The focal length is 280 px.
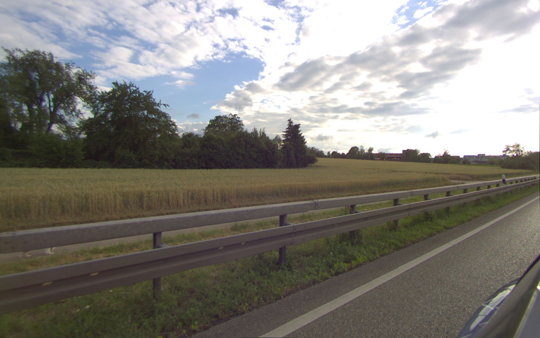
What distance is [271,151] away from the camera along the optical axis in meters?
46.2

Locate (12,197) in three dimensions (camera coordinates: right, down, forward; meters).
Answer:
(-9.08, 1.08, 9.99)

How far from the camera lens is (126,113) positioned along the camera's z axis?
32.9 meters

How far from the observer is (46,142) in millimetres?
28106

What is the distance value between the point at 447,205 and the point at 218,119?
186 ft

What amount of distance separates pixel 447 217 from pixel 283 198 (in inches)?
366

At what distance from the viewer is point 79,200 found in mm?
10928

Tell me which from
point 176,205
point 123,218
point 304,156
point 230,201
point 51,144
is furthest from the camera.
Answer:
point 304,156

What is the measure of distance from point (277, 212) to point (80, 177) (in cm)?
1241

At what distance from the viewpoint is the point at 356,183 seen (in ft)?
77.2

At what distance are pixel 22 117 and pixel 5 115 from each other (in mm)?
2189

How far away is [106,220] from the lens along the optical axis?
1057 centimetres

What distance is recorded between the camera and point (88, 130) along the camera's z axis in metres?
33.8

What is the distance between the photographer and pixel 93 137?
33.4 meters

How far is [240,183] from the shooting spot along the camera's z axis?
17600mm

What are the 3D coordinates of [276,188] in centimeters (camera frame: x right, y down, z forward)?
(65, 142, 1786)

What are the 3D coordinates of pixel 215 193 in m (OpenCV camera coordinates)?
(-2.70, 1.42, 14.70)

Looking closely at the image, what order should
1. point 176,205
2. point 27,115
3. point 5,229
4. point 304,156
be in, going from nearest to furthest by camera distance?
point 5,229
point 176,205
point 27,115
point 304,156

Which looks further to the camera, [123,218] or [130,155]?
[130,155]

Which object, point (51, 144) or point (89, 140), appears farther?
point (89, 140)

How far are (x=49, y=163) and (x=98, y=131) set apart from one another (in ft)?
26.8

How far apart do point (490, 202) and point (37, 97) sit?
156 ft

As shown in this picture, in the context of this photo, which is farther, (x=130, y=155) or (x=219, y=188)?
(x=130, y=155)
